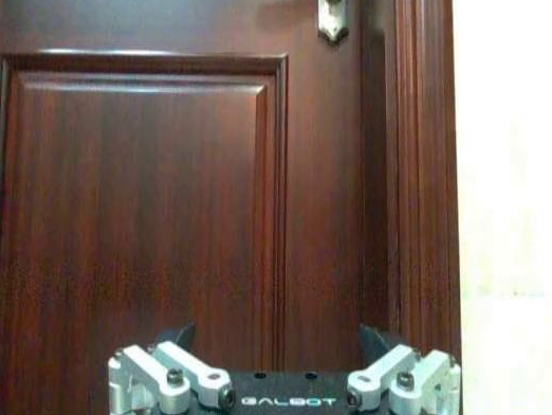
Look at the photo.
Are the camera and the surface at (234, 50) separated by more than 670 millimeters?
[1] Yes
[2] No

[2] No

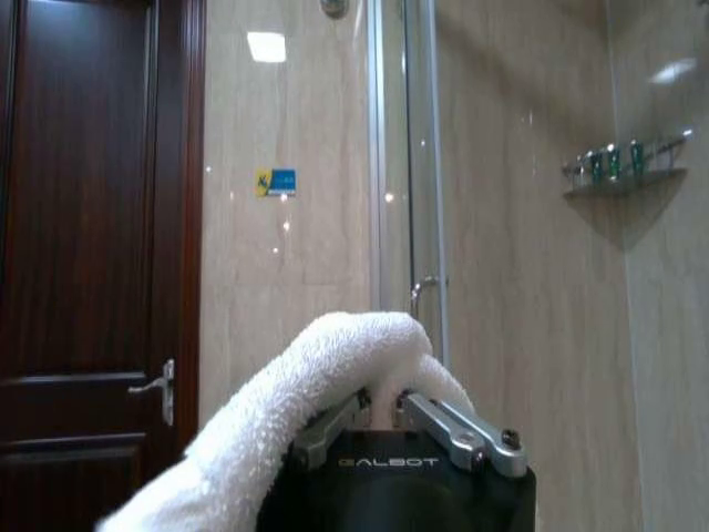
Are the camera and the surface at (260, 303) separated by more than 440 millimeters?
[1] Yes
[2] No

[1] Yes

